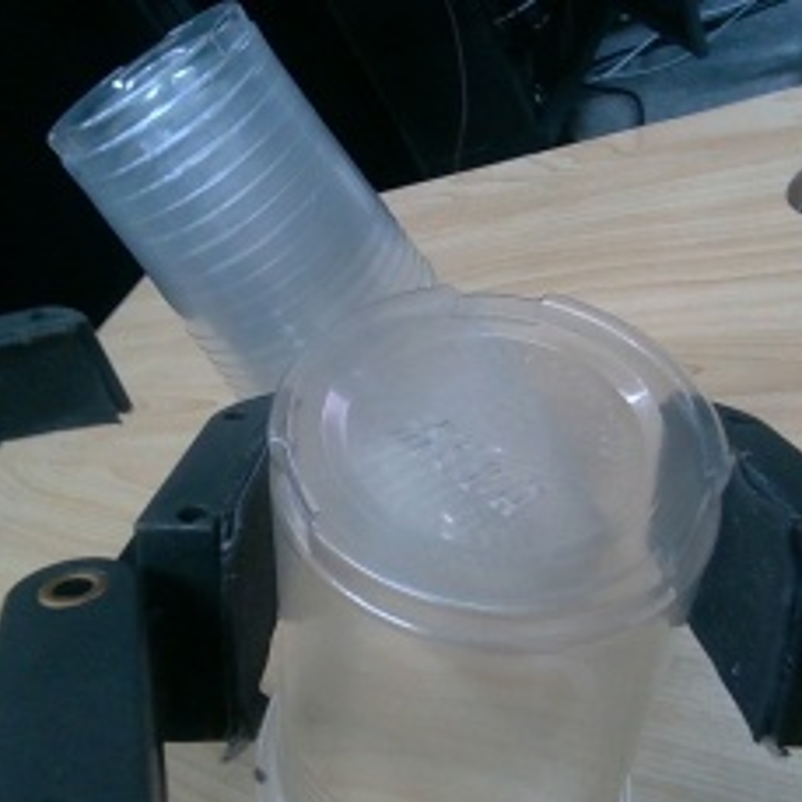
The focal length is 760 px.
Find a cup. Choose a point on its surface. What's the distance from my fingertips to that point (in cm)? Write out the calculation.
Where the fingertips would meet: pixel (461, 463), depth ≈ 11.2 cm
Cup: pixel (502, 460), depth ≈ 8.8 cm
Forward = object depth - fingertip depth = 8.8 - 11.2 = -2.4 cm
Right of the fingertips ≈ 0.3 cm
Down from the fingertips ≈ -0.2 cm
Distance = √(forward² + right² + down²) = √((-2.4)² + 0.3² + (-0.2)²) = 2.4 cm
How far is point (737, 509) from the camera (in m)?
0.083
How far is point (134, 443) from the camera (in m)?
0.466
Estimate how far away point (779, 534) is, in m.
0.075
